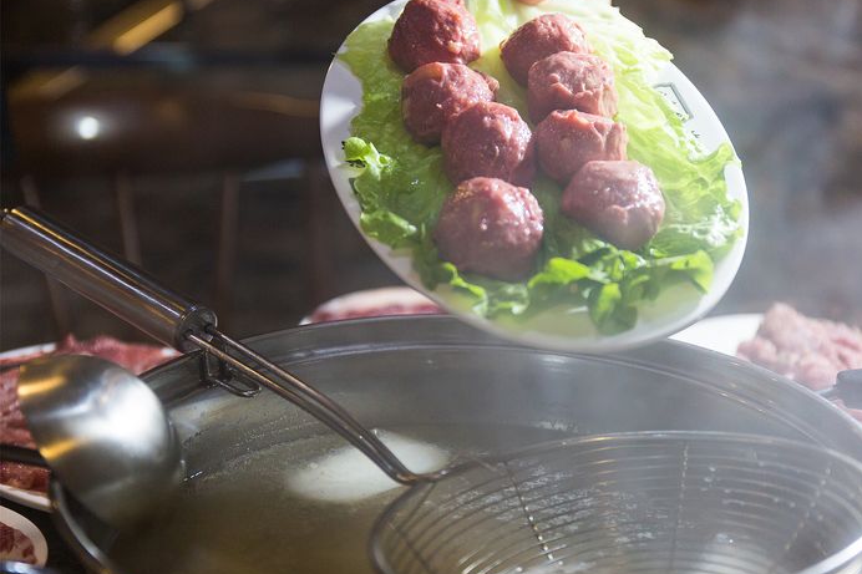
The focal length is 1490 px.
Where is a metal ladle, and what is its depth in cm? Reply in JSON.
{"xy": [101, 435], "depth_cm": 58.7}
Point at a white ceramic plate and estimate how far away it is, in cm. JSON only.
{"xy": [552, 320], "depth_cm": 68.5}
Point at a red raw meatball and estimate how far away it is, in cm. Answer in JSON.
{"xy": [491, 229], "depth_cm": 70.1}
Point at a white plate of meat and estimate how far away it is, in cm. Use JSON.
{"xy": [563, 252], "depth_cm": 72.4}
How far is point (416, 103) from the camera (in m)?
0.779
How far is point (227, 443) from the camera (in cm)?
71.0
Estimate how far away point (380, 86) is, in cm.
79.8
